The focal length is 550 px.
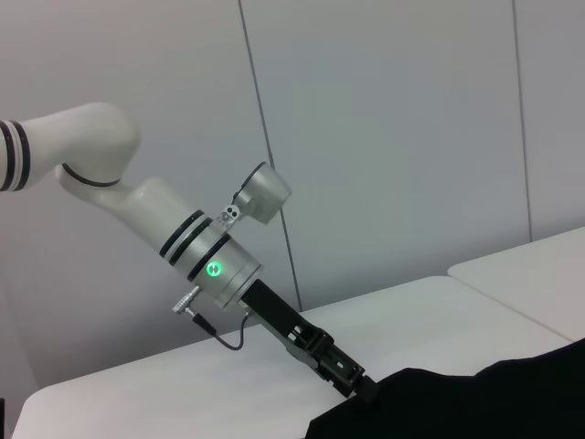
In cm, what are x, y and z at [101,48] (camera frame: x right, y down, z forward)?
(-24.8, -21.7, 70.4)

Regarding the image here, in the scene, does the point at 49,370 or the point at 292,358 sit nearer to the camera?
the point at 292,358

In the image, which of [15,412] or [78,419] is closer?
[78,419]

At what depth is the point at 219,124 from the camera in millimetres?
755

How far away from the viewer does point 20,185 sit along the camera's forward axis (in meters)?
0.42

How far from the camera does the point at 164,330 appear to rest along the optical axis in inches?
32.10

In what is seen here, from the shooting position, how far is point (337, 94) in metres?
0.77

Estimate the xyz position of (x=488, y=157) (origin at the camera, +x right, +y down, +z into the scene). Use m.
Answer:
(0.286, -0.096, 0.838)

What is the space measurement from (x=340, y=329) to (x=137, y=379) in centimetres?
25.4

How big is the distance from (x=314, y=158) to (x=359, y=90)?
113 millimetres

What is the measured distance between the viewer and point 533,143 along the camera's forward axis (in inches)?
33.24

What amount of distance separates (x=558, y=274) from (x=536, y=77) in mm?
292

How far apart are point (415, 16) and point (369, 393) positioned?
1.696ft

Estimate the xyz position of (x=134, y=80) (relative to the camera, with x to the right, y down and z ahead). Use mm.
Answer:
(-211, -182, 722)

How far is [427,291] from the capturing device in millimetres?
760

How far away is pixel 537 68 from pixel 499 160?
0.463 ft

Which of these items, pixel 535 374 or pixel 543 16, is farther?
pixel 543 16

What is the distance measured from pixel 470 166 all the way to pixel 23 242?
2.104ft

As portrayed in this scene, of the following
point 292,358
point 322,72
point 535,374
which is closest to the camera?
point 535,374

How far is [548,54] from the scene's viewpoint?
2.655ft

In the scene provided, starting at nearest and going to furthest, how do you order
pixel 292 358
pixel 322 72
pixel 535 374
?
pixel 535 374 < pixel 292 358 < pixel 322 72

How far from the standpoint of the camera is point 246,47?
0.73m

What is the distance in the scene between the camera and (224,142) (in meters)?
0.76
